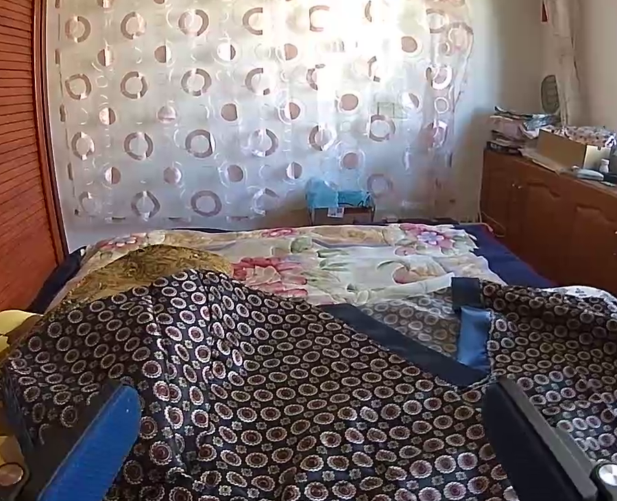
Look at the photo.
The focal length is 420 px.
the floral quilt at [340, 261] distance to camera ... 130.6 cm
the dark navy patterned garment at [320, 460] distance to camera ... 26.7 cm
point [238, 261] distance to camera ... 130.5 cm
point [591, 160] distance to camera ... 155.1 cm
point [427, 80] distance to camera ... 207.1 cm
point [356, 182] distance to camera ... 223.2 cm
